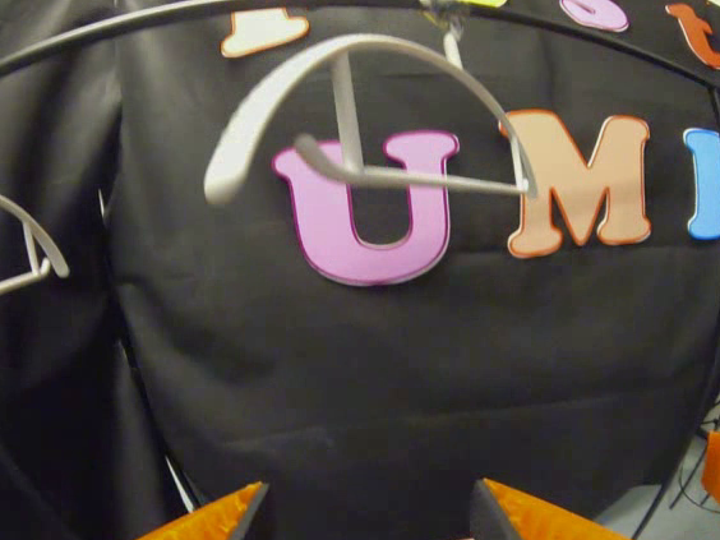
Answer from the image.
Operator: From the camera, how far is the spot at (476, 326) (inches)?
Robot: 28.0in
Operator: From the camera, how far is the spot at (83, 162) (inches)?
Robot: 21.6in
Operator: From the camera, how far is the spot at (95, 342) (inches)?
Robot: 22.8in
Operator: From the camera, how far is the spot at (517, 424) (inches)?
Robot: 27.4in
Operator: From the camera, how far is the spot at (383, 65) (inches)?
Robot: 24.6in
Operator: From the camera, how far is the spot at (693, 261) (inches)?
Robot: 26.7in
